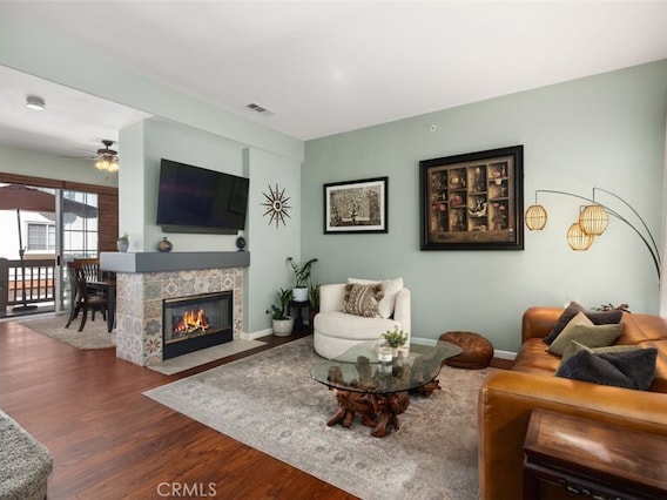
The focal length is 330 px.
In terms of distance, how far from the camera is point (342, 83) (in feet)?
11.4

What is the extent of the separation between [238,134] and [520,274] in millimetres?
3843

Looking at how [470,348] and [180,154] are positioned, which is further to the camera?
[180,154]

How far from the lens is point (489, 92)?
3.61 meters

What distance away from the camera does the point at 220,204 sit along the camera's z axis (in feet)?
14.3

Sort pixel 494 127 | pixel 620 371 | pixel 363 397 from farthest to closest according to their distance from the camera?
pixel 494 127
pixel 363 397
pixel 620 371

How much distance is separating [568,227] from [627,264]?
1.99ft

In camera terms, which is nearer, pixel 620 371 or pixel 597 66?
pixel 620 371

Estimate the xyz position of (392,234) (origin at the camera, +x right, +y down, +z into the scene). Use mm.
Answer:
(826, -219, 4522)

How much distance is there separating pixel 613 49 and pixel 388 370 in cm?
338

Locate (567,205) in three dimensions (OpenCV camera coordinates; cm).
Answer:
(245, -46, 334)

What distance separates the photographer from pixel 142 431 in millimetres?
2316

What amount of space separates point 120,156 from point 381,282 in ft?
11.3

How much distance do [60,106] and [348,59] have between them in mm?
2893

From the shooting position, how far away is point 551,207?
3.43 m

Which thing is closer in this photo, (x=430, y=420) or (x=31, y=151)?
(x=430, y=420)

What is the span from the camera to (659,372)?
53.3 inches

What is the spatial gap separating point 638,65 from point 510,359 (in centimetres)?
318

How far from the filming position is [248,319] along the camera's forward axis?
15.3 feet

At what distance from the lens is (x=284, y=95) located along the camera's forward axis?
3788 millimetres

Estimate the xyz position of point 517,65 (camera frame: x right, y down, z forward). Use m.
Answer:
(1.75, -1.76, 3.07)

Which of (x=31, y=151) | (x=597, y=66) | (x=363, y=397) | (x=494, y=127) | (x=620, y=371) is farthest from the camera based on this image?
(x=31, y=151)

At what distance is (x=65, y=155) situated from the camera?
5.83 meters
